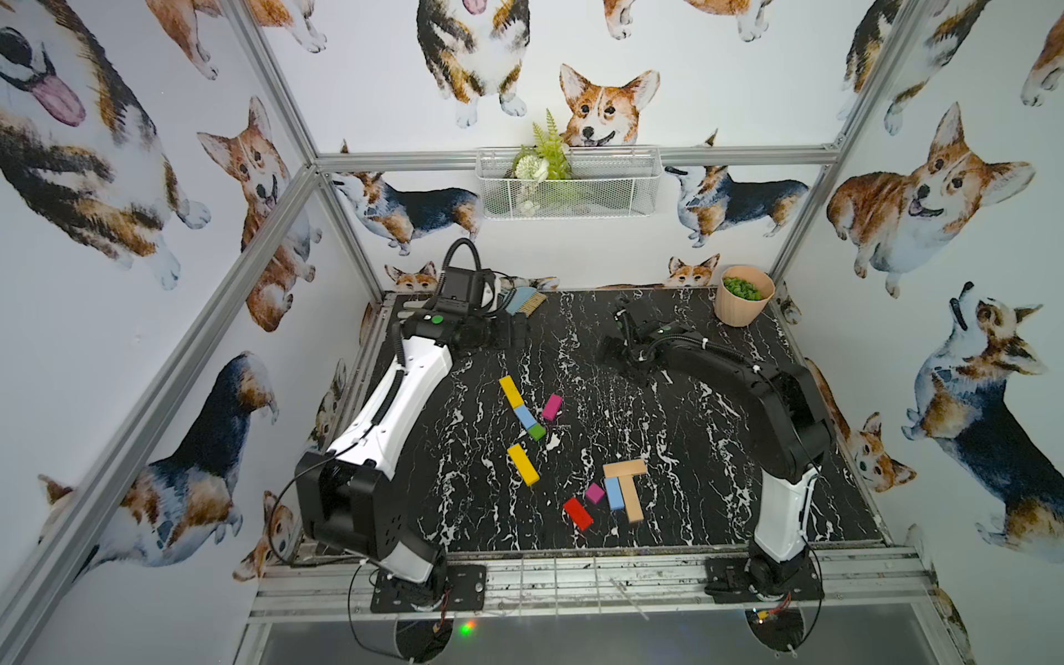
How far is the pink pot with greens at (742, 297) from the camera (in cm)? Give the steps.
Physical size ≈ 12.5 cm
Endpoints: (717, 290), (766, 304)
Size in pixels = sqrt((766 - 717)^2 + (304 - 290)^2) = 51 px
Focal length ≈ 410 px
Distance from the camera = focal length * physical size / size in pixels = 410 * 12.5 / 51 = 100.5 cm
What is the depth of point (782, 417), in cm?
52.3
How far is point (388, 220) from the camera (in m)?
1.079
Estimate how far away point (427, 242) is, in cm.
114.1
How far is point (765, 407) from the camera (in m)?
0.513
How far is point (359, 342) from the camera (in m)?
1.176
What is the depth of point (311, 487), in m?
0.424
